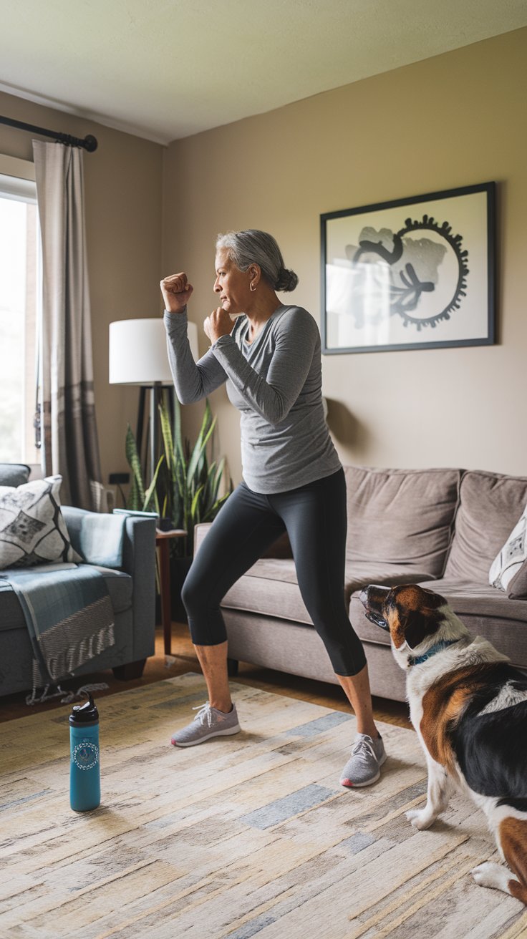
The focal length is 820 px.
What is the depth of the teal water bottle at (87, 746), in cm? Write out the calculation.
Edges: (87, 694), (87, 812)
Actual span ~ 29.1 cm
Span in pixels = 812 - 694 = 118 px
Distance = focal length * actual span / span in pixels = 820 * 29.1 / 118 = 202.2 cm
